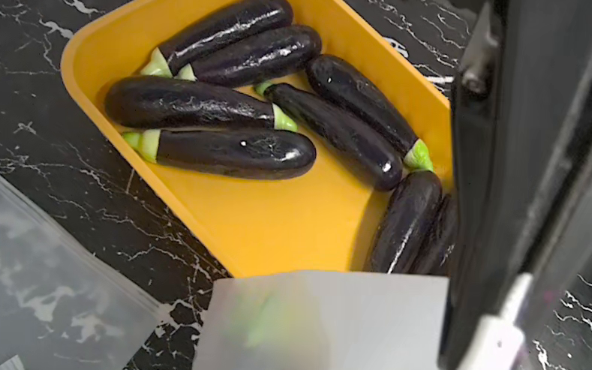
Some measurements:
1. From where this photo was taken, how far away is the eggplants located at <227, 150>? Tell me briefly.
Roughly 44.5 centimetres from the viewpoint.
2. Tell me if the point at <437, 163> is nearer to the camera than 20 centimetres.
no
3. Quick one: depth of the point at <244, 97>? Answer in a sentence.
It's roughly 47.5 centimetres from the lens.
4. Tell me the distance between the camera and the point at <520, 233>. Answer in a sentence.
I'd say 7.5 centimetres.
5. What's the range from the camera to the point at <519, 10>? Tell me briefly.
Somewhere near 7.6 centimetres.
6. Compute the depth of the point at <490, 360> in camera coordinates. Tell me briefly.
7.7 centimetres, roughly.
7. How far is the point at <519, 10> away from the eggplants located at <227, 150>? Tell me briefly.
Estimated: 38.0 centimetres.
